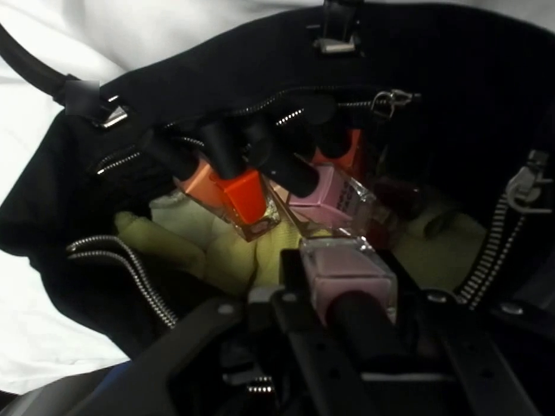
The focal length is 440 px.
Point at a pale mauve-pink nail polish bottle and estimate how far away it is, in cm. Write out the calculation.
Position in the image: (345, 267)
Opposite edges: (308, 281), (396, 278)
Span in the image = √((396 - 308)² + (281 - 278)²) = 88 px
True span ≈ 2.8 cm
Depth = focal length × true span / span in the image = 440 × 2.8 / 88 = 14.0 cm
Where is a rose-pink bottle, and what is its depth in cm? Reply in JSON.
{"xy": [331, 196], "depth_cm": 22.9}
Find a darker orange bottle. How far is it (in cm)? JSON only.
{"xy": [350, 156], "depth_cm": 24.0}
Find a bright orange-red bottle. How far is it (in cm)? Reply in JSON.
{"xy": [249, 193], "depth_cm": 25.8}
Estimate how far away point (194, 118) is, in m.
0.24
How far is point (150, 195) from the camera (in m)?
0.30
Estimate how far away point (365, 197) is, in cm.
24.7
